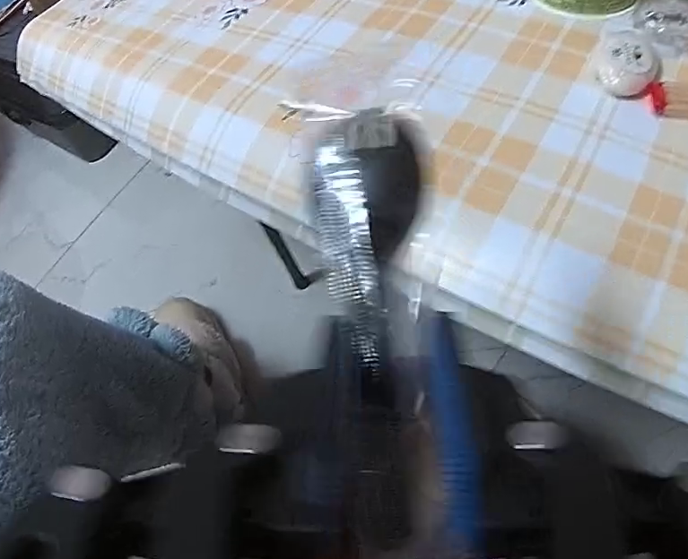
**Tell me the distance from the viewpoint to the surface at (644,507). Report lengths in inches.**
2.7 inches

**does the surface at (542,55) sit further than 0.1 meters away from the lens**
Yes

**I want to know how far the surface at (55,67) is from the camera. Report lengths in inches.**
18.5 inches

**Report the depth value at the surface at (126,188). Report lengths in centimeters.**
106.8 centimeters

